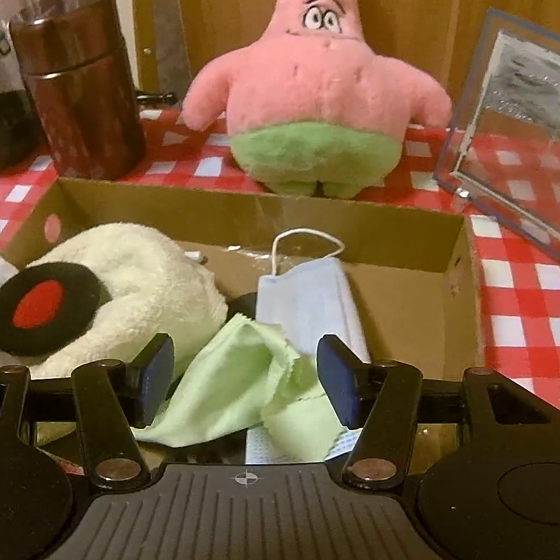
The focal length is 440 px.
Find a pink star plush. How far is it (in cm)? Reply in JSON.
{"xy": [320, 82], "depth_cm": 31.7}
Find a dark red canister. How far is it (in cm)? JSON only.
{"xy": [77, 87], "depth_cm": 37.3}
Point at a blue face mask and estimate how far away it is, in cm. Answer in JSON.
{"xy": [309, 296], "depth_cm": 27.3}
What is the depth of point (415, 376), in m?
0.093
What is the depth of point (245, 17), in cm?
43.0
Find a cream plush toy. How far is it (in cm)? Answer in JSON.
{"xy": [143, 268], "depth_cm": 23.8}
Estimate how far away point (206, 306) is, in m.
0.236
